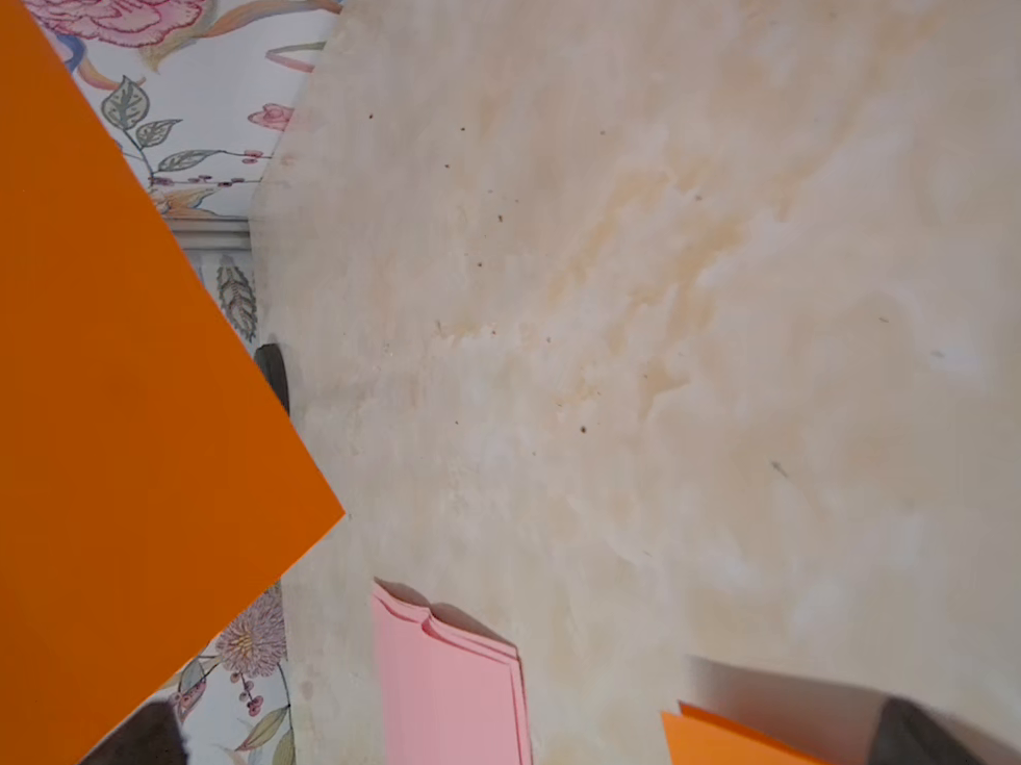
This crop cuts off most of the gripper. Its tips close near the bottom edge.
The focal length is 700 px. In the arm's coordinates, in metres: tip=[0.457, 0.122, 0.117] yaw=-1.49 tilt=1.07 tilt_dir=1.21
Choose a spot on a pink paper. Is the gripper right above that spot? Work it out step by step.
Pink paper: at (454, 699)
Going straight down, the gripper lands at: (956, 592)
Error right in the image ≈ -0.256 m
Error up in the image ≈ -0.145 m
Image right, in the arm's axes = (cos(yaw), sin(yaw)) = (cos(-1.49), sin(-1.49)) = (0.081, -0.997)
Image up, in the arm's axes = (-sin(yaw), cos(yaw)) = (0.997, 0.081)
Move = error right × image right + error up × image up = -0.256 × (0.081, -0.997) + (-0.145) × (0.997, 0.081) = (-0.165, 0.243) m
Target = tip + move = (0.457, 0.122) + (-0.165, 0.243) = (0.292, 0.365) m
Length of the move = √((-0.165)² + 0.243²) = 0.294 m
Lined up (within 0.02 m)? 0.294 ≥ 0.02, so no
